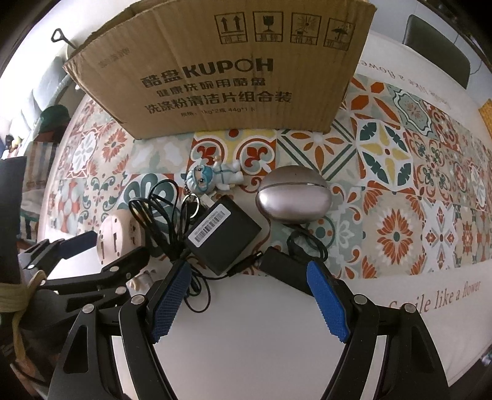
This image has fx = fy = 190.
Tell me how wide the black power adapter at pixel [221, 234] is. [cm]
5.2
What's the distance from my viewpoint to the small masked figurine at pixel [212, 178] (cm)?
15.9
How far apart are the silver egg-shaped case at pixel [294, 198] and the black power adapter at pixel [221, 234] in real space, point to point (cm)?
6.2
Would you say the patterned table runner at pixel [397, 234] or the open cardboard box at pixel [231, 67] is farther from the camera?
patterned table runner
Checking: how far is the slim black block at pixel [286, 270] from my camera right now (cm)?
13.4
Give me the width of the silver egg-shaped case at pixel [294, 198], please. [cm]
6.2
